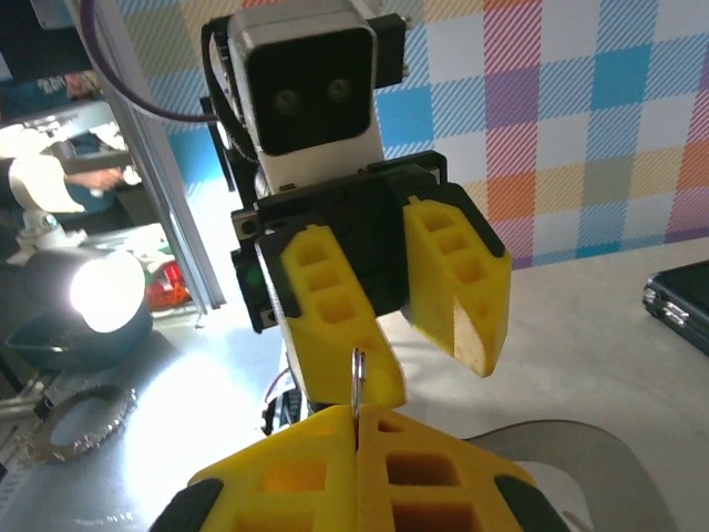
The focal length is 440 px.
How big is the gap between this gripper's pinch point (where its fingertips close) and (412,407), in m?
0.510

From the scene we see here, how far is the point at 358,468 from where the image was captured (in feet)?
0.217

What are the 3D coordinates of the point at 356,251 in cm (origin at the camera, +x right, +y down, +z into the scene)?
(0.3, -0.7, 18.3)

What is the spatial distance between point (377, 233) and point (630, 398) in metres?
0.508

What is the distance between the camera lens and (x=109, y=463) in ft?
1.891

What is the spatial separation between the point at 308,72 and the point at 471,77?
2.102ft

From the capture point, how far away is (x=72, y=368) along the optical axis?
745 mm

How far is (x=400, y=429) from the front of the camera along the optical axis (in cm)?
7.9

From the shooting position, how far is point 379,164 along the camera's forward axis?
0.601 ft

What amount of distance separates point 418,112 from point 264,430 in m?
0.539

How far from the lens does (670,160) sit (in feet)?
2.537

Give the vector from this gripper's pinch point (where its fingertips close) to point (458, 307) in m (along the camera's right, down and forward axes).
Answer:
(0.033, -0.023, 0.043)

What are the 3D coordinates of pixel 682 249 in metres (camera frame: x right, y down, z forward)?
(0.590, -0.031, 0.762)

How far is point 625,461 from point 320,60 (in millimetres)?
520

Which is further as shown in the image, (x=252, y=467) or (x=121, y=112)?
(x=121, y=112)

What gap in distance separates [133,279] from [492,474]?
740 millimetres

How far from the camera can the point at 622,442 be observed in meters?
0.477

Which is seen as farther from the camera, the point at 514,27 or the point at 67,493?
the point at 514,27

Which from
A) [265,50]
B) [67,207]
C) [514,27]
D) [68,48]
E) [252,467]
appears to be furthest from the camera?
[67,207]

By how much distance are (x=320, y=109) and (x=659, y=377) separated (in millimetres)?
596

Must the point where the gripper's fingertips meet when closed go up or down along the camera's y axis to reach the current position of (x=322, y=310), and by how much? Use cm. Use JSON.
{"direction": "up", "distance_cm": 2.2}

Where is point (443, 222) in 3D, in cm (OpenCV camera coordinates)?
(3.4, -1.6, 15.8)

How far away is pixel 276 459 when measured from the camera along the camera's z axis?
71mm

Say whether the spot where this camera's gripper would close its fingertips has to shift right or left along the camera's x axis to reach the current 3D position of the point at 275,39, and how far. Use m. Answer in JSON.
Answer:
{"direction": "left", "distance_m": 0.023}

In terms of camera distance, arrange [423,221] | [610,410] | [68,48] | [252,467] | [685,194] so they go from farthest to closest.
[685,194] → [68,48] → [610,410] → [423,221] → [252,467]

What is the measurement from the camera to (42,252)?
667 millimetres

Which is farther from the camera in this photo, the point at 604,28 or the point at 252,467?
the point at 604,28
